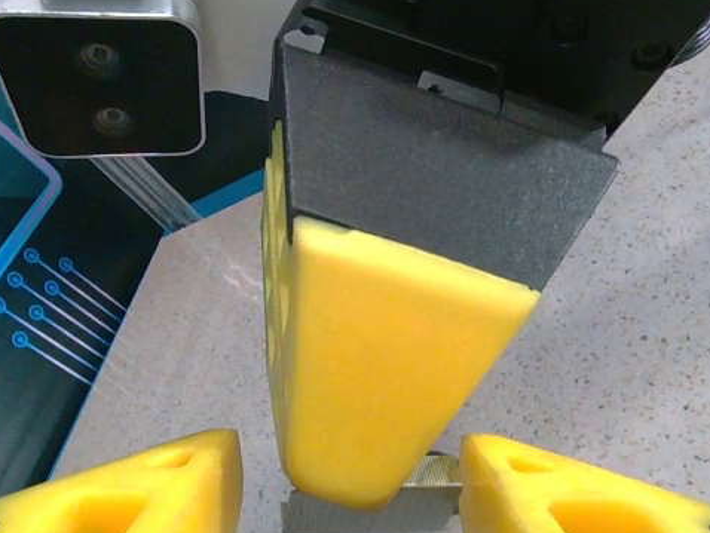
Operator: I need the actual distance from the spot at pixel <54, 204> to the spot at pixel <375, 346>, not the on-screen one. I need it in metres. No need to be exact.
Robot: That's roughly 0.73 m.
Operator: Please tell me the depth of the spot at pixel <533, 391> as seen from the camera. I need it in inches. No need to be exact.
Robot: 14 in, roughly.
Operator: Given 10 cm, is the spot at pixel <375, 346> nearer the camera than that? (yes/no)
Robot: yes
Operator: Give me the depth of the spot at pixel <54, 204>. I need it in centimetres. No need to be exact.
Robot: Around 70 cm.
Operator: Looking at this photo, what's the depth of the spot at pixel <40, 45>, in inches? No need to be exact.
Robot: About 4 in from the camera.
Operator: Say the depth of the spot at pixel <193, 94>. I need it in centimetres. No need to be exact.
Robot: Looks like 13 cm.
